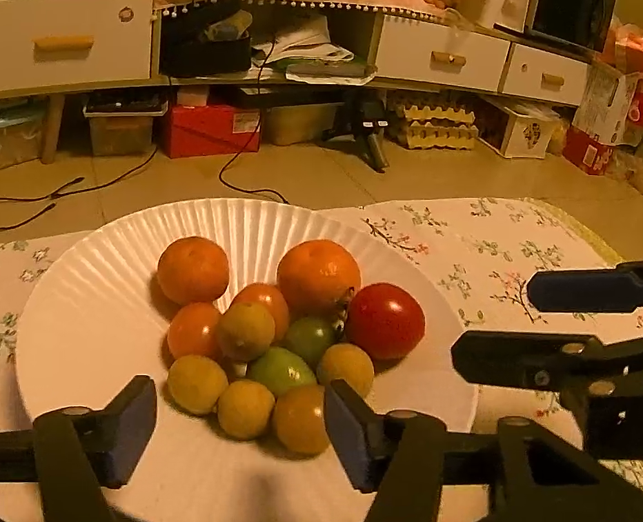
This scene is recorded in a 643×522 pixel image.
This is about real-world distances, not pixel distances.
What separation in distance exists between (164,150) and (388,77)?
1.931ft

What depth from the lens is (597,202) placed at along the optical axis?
59.54 inches

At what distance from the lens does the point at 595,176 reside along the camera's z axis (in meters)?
1.693

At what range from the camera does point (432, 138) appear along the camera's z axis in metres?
1.449

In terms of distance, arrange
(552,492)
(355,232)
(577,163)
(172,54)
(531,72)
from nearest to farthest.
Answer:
(552,492)
(355,232)
(172,54)
(531,72)
(577,163)

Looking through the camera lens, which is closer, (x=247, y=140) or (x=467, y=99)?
(x=247, y=140)

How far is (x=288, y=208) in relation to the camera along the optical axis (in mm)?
311

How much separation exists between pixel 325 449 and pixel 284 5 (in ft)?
3.721

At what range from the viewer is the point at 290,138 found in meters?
1.287

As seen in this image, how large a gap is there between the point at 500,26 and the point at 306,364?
1.465m

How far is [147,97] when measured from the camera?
1059 mm

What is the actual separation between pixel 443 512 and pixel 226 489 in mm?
101

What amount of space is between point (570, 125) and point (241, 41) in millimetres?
1282

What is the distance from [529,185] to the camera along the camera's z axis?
145.5 cm

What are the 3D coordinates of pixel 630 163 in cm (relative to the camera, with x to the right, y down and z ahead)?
(122.6, -37.7, 173.1)

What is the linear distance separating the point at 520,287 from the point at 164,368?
0.261m

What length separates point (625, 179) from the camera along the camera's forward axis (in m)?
1.751

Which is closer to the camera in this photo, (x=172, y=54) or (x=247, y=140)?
(x=172, y=54)

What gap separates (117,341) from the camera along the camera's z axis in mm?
228

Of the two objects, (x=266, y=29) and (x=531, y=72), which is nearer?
(x=266, y=29)

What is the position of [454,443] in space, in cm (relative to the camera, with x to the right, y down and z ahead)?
(2.7, 3.6, 9.5)

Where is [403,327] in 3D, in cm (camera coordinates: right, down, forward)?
(3.9, 3.0, 23.6)

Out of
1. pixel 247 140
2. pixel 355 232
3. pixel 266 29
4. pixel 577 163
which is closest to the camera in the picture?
pixel 355 232
